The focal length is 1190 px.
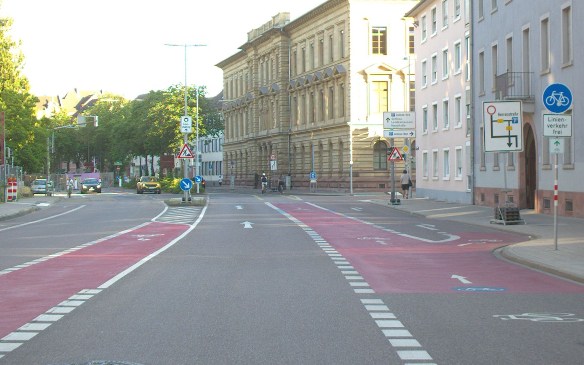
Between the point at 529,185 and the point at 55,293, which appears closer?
the point at 55,293

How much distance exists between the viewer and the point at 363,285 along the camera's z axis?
1629 centimetres

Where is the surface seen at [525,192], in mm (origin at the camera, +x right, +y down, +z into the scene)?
(9375, 400, 47585)

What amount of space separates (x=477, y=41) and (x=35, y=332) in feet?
160

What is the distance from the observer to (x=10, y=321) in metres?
12.2

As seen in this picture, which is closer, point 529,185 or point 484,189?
point 529,185

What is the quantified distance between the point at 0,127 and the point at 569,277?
2153 inches

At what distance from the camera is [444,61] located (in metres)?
66.9

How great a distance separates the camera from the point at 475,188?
5836cm

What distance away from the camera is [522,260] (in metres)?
21.5

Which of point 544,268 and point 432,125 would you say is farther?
point 432,125

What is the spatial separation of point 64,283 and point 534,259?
28.1ft

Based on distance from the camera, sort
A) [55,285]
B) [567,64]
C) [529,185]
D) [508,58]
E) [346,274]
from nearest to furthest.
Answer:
[55,285]
[346,274]
[567,64]
[529,185]
[508,58]

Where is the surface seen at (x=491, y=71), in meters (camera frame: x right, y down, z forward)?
(9.20, -5.10, 54.55)

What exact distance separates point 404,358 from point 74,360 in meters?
2.70

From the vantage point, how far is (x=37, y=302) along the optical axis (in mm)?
14129

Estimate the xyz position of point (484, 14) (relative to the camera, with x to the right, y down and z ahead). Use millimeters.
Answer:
(9092, -7864, 55813)

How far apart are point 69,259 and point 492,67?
36.0m

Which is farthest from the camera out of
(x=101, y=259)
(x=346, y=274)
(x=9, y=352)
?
(x=101, y=259)

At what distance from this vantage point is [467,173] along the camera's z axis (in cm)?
6048

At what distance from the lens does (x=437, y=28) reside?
6827 cm

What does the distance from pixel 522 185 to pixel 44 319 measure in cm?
3796

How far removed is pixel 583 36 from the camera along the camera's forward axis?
38.8 m
